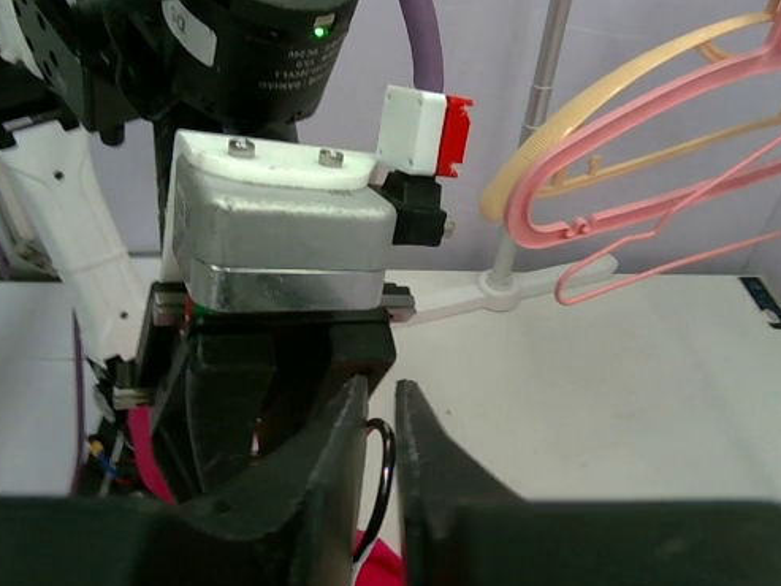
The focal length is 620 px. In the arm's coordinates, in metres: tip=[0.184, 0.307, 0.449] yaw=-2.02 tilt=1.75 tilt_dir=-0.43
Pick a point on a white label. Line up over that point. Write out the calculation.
White label: at (187, 29)
Spot straight below the gripper: below the picture
Offset right in the picture ≈ -0.064 m
Offset up in the picture ≈ 0.091 m
Picture right, in the arm's axes = (cos(yaw), sin(yaw)) = (cos(-2.02), sin(-2.02)) = (-0.434, -0.901)
Picture up, in the arm's axes = (-sin(yaw), cos(yaw)) = (0.901, -0.434)
Move = offset right × picture right + offset up × picture up = -0.064 × (-0.434, -0.901) + 0.091 × (0.901, -0.434) = (0.110, 0.018) m
Target = tip + move = (0.184, 0.307) + (0.110, 0.018) = (0.294, 0.325) m
Distance to move = √(0.110² + 0.018²) = 0.111 m
Already lined up (within 0.02 m)? 0.111 ≥ 0.02, so no
